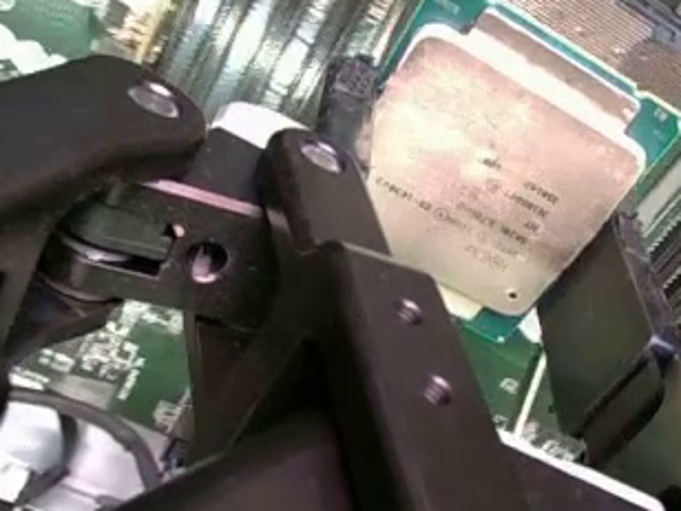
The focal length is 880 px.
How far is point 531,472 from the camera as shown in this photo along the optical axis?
8.9 centimetres

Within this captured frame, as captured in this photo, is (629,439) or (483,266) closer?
(629,439)

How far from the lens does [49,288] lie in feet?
0.344

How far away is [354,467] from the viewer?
76 mm

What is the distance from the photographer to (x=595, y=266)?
0.148 m

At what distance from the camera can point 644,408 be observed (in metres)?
0.124

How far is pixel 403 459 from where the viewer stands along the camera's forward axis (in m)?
0.072

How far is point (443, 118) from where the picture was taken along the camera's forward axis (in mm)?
140

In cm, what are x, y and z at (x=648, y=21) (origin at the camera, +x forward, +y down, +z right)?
(17.8, -4.7, 6.3)

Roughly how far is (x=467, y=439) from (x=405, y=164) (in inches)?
2.91

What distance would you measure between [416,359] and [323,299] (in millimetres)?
13

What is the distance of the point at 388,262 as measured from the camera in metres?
0.097

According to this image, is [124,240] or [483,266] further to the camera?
[483,266]

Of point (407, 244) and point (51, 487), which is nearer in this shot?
point (407, 244)

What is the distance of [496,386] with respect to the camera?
0.779ft

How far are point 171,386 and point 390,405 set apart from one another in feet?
0.599

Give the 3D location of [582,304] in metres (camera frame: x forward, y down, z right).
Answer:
(0.147, 0.008, 0.041)

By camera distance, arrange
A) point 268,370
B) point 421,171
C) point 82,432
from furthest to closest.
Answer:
1. point 82,432
2. point 421,171
3. point 268,370

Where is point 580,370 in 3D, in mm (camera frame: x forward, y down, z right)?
(140, 19, 39)

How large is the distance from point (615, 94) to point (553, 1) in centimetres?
4.5

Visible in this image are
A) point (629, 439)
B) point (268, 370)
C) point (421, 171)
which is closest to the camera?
point (268, 370)

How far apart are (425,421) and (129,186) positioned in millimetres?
47
